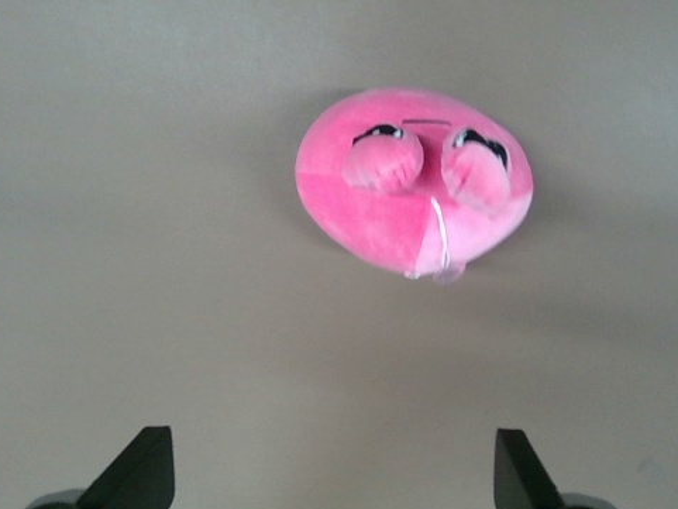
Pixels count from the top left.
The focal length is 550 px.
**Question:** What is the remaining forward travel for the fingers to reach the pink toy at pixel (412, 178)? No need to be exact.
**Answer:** about 8 inches

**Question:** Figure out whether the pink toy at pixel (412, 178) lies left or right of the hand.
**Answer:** right

